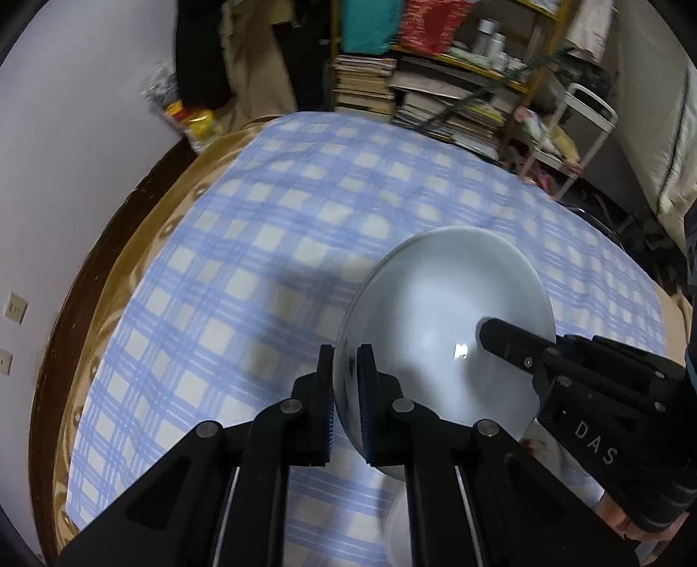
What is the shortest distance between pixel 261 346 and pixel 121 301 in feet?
0.70

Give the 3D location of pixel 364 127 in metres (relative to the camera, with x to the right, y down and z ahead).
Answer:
(0.025, -0.245, 0.382)

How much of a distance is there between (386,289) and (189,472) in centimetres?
11.2

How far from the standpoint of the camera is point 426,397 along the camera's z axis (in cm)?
14.1

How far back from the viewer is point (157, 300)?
0.831 ft

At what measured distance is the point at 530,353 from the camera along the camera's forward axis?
0.10 meters

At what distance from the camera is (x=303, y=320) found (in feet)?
0.80

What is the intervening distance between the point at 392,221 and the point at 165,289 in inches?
10.60

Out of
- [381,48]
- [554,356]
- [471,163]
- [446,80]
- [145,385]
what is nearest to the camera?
[554,356]

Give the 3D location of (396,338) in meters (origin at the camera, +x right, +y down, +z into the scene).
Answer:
(0.026, 0.030, 0.145)

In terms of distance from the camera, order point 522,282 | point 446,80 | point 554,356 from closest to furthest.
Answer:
point 554,356, point 522,282, point 446,80

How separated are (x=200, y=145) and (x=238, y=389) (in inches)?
38.81

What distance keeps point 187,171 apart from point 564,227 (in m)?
0.65

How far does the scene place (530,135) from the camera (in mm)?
628

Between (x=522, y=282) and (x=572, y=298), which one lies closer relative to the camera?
(x=522, y=282)

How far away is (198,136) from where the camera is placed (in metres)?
0.79

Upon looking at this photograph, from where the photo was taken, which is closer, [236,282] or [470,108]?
[236,282]

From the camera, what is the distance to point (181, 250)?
282mm

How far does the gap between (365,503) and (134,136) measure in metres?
1.17

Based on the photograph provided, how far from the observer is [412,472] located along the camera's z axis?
2.13 inches

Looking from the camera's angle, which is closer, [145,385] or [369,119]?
[145,385]

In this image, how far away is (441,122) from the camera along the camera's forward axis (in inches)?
33.74

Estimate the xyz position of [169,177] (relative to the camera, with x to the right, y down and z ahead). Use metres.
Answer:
(-0.752, -0.442, 0.904)
